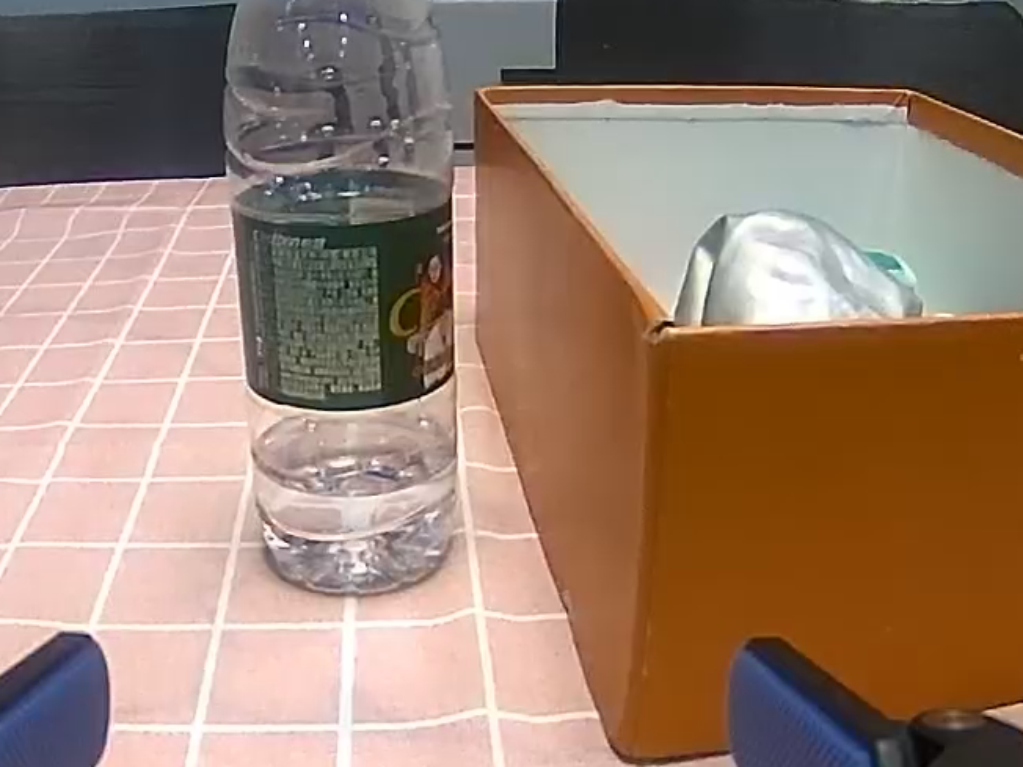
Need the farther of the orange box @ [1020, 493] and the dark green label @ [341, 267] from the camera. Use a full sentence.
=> Comparing the dark green label @ [341, 267] and the orange box @ [1020, 493], the more distant object is the dark green label.
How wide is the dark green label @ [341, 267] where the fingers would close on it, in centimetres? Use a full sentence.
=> To fit around the dark green label @ [341, 267], the fingers should spread 6.0 centimetres.
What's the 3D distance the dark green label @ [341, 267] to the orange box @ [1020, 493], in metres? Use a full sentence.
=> The estimated distance from the orange box @ [1020, 493] to the dark green label @ [341, 267] is 0.185 metres.
